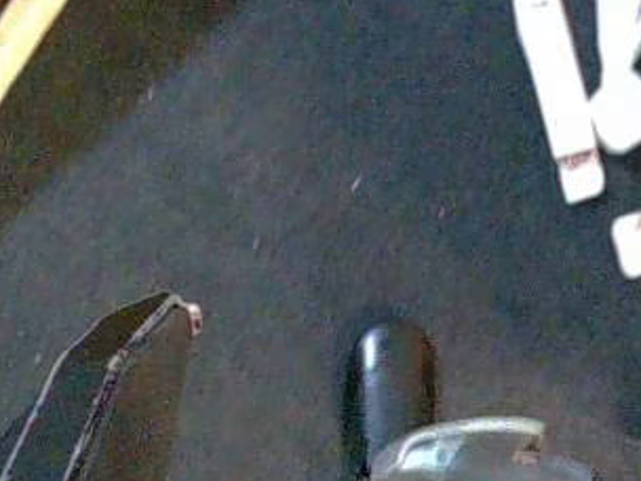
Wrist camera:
- lens-to-spot at (606, 349) distance: 641 millimeters
- lens-to-spot at (462, 127) distance: 647 millimeters
- spatial distance the spot at (511, 79) to the spot at (627, 412): 269 millimeters
- the spot at (351, 378) range from camera: 653 millimeters
- the spot at (521, 220) depth estimate: 645 millimeters
